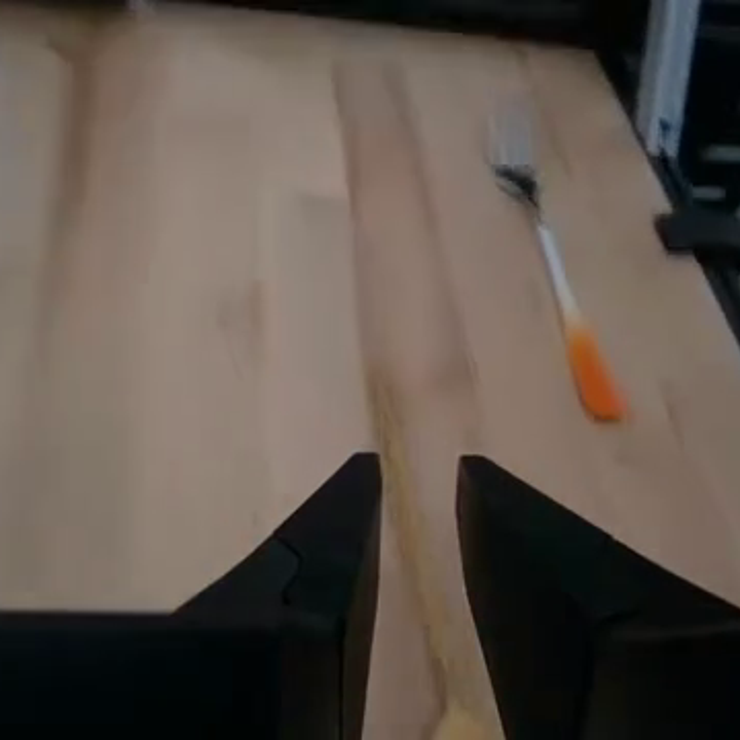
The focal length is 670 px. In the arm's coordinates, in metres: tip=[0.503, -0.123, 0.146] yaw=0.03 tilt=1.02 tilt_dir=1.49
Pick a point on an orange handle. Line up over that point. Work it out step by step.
Orange handle: pixel (595, 383)
Spot straight below the gripper: (325, 692)
Offset right in the image ≈ 0.117 m
Offset up in the image ≈ 0.132 m
Image right, in the arm's axes = (cos(yaw), sin(yaw)) = (cos(0.03), sin(0.03)) = (1.000, 0.030)
Image up, in the arm's axes = (-sin(yaw), cos(yaw)) = (-0.030, 1.000)
Move = offset right × image right + offset up × image up = 0.117 × (1.000, 0.030) + 0.132 × (-0.030, 1.000) = (0.113, 0.136) m
New position = tip + move = (0.503, -0.123) + (0.113, 0.136) = (0.616, 0.013) m
Length of the move = √(0.113² + 0.136²) = 0.177 m
Lined up before the move (within 0.02 m)? 0.177 ≥ 0.02, so no
